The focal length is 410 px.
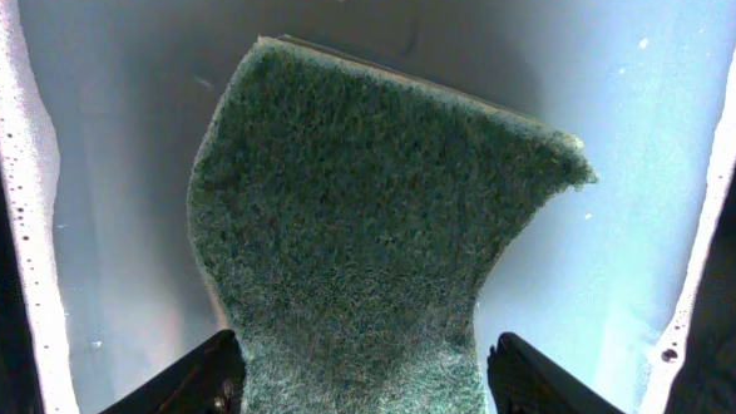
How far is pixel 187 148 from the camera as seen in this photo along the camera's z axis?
3.60 inches

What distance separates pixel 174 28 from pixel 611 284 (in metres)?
0.125

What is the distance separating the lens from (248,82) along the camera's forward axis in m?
0.074

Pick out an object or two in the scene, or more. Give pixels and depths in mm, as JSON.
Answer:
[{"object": "green scouring sponge", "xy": [365, 233], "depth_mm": 82}]

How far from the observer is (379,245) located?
0.270ft

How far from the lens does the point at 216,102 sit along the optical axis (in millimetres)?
90

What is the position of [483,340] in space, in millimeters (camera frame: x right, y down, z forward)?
(32, 37, 113)

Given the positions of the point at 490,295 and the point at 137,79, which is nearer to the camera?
the point at 137,79

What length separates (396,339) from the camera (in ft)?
0.291

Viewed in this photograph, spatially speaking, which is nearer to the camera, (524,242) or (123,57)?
(123,57)

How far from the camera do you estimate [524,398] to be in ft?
0.254

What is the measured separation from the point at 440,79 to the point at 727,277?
92mm

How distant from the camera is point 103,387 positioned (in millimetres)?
106

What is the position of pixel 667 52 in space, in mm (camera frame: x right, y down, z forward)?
(71, -37, 96)

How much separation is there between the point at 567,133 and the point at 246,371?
0.094 metres

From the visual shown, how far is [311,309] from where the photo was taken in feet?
0.283

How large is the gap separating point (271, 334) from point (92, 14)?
7.6 cm
